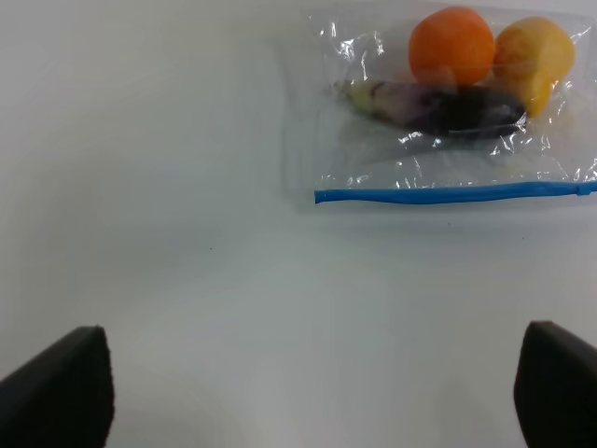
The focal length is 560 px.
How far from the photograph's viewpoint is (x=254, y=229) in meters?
0.436

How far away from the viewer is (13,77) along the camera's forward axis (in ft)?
1.562

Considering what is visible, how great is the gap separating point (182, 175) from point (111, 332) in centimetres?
13.2

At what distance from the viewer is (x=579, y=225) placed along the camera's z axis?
0.472 metres

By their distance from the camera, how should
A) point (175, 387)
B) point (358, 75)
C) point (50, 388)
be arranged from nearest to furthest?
point (50, 388)
point (175, 387)
point (358, 75)

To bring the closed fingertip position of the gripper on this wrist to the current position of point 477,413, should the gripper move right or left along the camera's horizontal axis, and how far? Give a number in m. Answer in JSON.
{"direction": "right", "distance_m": 0.114}

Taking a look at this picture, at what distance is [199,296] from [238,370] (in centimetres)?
6.0

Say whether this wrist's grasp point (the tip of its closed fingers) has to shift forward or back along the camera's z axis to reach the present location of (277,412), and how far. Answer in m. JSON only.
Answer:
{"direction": "forward", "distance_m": 0.250}

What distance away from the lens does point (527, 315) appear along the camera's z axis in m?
0.426

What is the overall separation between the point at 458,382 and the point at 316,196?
0.568 ft

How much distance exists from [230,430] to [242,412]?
14 millimetres

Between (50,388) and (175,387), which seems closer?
(50,388)

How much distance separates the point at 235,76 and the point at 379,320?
0.824ft

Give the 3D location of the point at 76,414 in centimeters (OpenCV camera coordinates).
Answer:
(-4.2, 3.5, 10.6)

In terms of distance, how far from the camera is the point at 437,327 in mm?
413

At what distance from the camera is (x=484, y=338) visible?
1.357 feet

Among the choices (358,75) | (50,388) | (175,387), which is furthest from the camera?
(358,75)

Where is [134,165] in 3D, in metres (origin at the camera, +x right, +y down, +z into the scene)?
(-0.133, -0.049, 0.449)

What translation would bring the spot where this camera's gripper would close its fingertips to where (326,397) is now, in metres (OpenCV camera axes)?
(0.012, 0.084, 0.257)

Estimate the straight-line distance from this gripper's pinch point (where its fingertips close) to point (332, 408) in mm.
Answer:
270

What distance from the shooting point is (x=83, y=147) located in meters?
0.451

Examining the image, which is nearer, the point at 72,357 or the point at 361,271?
the point at 72,357

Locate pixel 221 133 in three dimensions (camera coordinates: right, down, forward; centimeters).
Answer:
(-6.9, -7.8, 47.3)

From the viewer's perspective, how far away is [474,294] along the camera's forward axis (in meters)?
0.429

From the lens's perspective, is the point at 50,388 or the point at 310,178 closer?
the point at 50,388

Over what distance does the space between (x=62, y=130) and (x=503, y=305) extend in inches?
14.57

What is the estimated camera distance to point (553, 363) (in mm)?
108
